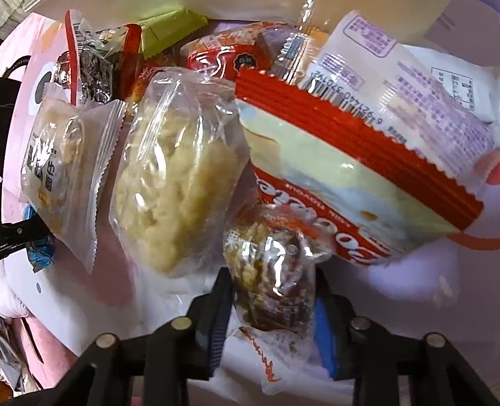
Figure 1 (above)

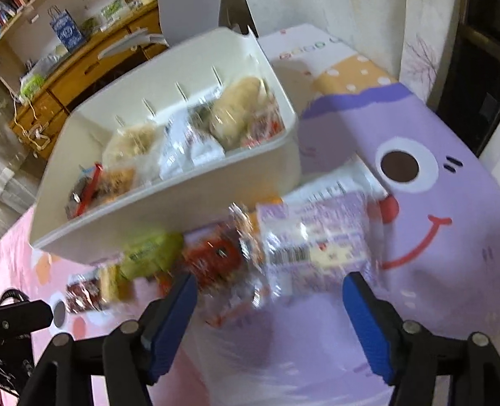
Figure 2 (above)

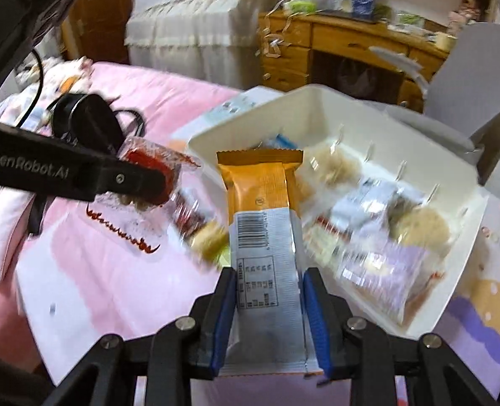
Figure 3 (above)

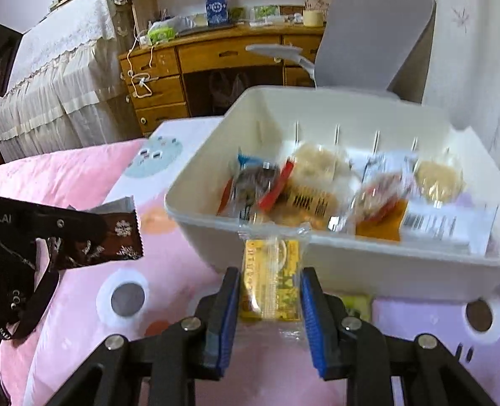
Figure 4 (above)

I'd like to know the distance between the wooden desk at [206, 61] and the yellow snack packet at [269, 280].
119.7 cm
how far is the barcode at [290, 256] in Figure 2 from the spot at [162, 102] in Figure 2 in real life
32.2 cm
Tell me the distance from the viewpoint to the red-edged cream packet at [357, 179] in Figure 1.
5.8 cm
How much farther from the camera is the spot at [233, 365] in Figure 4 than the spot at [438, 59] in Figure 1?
9.0 cm
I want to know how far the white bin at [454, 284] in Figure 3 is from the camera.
15.0 cm
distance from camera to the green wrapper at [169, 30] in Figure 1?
12.3 cm
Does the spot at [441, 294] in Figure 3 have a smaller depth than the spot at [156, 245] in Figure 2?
yes
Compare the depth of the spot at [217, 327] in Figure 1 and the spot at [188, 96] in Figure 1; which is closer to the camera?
the spot at [217, 327] in Figure 1
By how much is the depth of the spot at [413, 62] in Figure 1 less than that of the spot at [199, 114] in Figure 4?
131.6 cm
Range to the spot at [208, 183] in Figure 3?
29.1 cm
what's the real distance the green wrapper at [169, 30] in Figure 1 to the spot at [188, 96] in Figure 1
6.3 cm
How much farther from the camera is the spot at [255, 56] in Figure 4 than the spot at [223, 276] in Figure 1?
90.9 cm
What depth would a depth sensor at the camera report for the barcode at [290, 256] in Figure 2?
16.7 cm
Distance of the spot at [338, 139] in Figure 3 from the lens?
39.9 cm
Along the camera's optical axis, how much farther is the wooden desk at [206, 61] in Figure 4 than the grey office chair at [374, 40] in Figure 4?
48.3 cm
